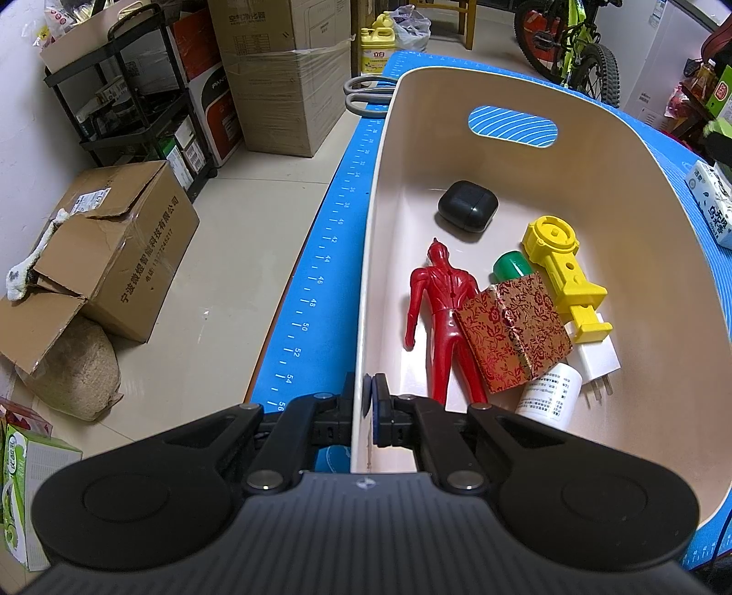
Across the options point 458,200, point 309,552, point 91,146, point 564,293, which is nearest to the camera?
point 309,552

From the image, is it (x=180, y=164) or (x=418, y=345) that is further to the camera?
(x=180, y=164)

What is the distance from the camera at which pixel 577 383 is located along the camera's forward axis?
0.179 m

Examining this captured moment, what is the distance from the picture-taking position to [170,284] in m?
0.792

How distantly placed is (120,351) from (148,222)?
0.335 meters

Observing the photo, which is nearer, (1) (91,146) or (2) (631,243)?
(2) (631,243)

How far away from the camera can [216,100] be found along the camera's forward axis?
82.4 cm

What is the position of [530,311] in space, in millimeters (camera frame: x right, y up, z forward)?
(98, -7, 187)

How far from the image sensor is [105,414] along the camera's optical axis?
0.623 metres

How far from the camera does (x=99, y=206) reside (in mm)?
615

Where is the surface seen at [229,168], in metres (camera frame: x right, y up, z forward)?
(-0.445, 0.426, 0.996)

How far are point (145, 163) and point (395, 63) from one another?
0.651 m

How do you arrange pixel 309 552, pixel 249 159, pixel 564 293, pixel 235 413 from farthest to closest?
pixel 249 159
pixel 564 293
pixel 235 413
pixel 309 552

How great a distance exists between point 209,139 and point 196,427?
3.477 feet

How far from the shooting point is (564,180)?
0.870ft

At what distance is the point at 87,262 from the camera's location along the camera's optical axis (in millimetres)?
540

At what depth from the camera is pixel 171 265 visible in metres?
0.775

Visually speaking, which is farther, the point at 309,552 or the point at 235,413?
the point at 235,413

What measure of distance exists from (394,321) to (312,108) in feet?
2.900

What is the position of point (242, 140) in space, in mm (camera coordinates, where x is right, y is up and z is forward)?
(-430, 547, 1039)

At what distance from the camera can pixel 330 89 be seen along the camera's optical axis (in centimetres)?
91.9

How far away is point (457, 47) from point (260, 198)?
4.853 feet

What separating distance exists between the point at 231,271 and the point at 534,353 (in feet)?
2.542
